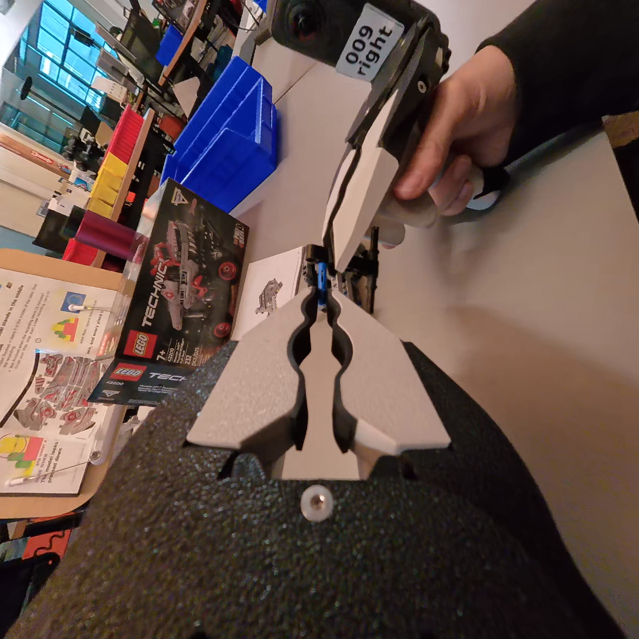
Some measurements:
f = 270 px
Need depth of the surface at <371, 247> from the camera. In inches, please. Number only.
=> 6.5
Relative to the camera, is the surface at <170, 243> farther off than the surface at <375, 5>? Reply YES or NO.
=> YES
Distance of the surface at <13, 83> from the lens in inches? Number only.
=> 181.4
Say which is nearer to the lens: the surface at <113, 233> or the surface at <46, 603>.
=> surface at <46, 603>
Next, the distance between the surface at <375, 5> and the surface at <170, 243>. In inches, please. Number only.
=> 13.1
How far off is the surface at <384, 63> from whoever took this picture in inches? Number only.
=> 7.5
Taking depth into account, what's the distance between the surface at <384, 63> and the surface at <113, 233> in inches? Number only.
=> 20.5
how far is the surface at <371, 247> from the surface at <13, 83> in real life
In inches, please. Number only.
=> 314.4
